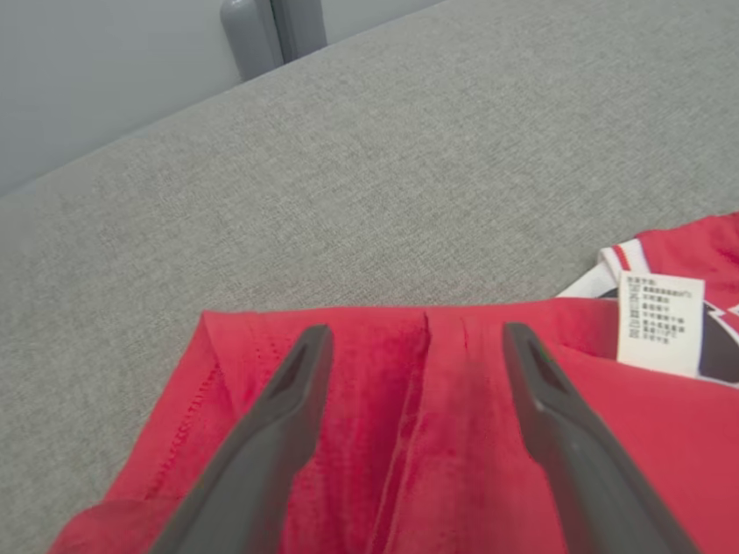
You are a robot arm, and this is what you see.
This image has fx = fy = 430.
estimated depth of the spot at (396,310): 15.1 cm
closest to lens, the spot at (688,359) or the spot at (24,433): The spot at (688,359)
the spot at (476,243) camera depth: 17.6 cm
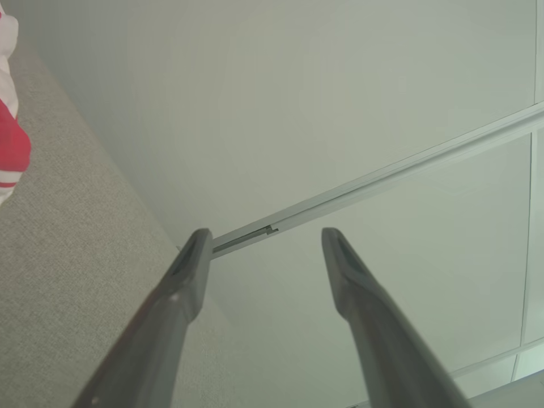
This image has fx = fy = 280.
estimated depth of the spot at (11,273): 17.6 cm
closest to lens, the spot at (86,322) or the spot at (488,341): The spot at (86,322)
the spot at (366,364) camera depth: 6.6 cm
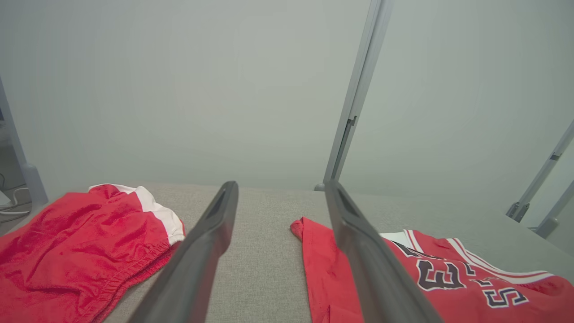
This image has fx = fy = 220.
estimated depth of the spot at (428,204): 54.5 cm
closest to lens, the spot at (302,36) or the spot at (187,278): The spot at (187,278)
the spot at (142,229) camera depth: 29.9 cm
